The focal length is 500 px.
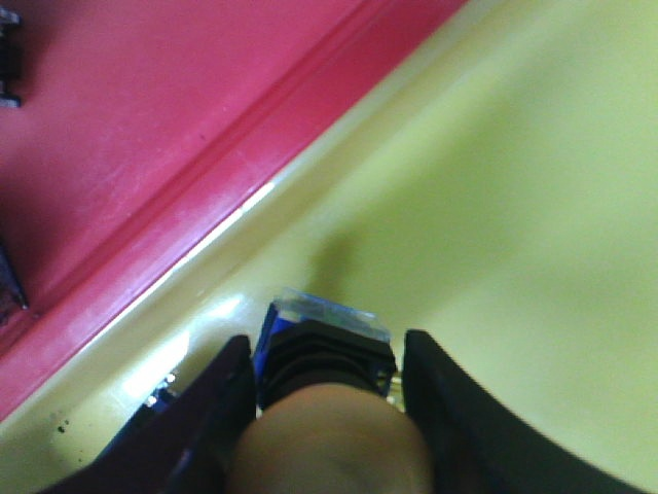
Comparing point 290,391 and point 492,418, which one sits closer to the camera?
point 492,418

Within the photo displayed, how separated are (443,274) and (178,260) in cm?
8.8

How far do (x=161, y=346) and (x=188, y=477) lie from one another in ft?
0.407

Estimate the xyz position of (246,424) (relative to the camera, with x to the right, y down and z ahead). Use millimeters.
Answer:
(-15, 36, 97)

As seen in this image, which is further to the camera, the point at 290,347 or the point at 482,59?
the point at 482,59

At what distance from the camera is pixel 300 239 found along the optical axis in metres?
0.175

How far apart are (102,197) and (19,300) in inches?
1.78

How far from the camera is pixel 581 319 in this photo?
0.175m

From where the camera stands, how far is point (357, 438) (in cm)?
8.6

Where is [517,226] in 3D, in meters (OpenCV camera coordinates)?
(0.065, -0.003, 0.172)

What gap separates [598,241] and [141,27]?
167 millimetres

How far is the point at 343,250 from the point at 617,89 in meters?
0.103

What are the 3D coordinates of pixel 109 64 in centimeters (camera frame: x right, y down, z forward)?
(-7.2, -5.7, 16.9)

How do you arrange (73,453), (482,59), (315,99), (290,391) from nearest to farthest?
(290,391)
(315,99)
(482,59)
(73,453)

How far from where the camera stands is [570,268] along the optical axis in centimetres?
17.3

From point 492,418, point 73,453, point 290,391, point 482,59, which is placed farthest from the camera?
point 73,453

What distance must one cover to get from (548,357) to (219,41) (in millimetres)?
154

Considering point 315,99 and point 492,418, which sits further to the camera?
point 315,99

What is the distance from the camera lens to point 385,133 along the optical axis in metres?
0.168

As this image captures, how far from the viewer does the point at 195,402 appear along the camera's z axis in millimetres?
84

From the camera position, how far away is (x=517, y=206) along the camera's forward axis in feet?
0.560

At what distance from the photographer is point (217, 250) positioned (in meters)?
0.154

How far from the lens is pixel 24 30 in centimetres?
16.9
